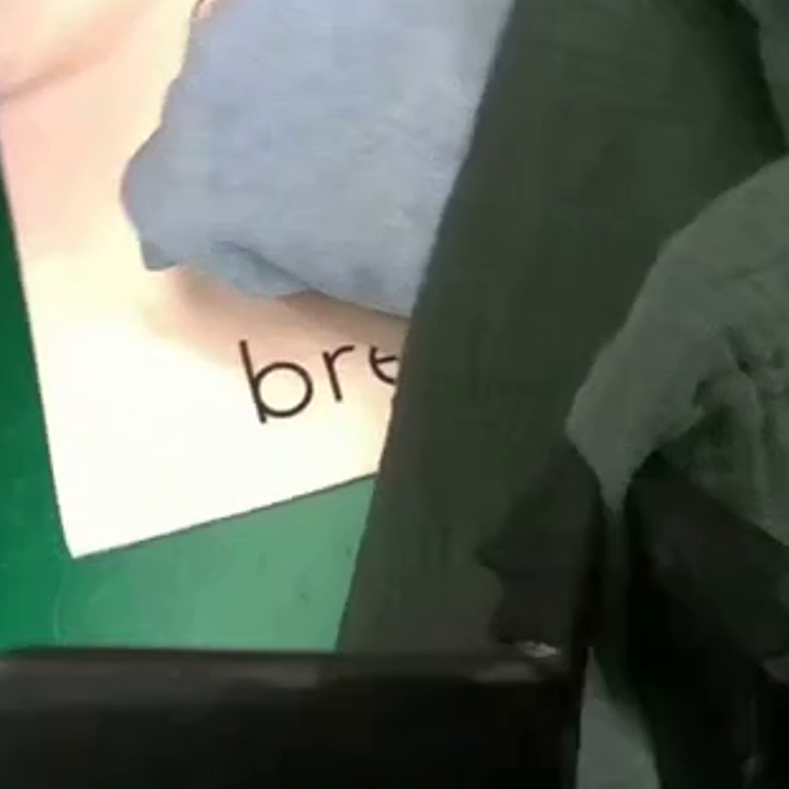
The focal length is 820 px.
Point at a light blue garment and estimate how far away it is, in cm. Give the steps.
Pixel: (287, 181)
Opposite edges: (194, 29), (473, 115)
Span in pixels = √((473 - 194)² + (115 - 29)²) = 292 px
Actual span ≈ 9.0 cm
Distance = focal length · actual span / span in pixels = 820 · 9.0 / 292 = 25.3 cm
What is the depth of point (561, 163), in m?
0.247
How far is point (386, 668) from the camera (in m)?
0.035
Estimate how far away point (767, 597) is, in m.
0.065
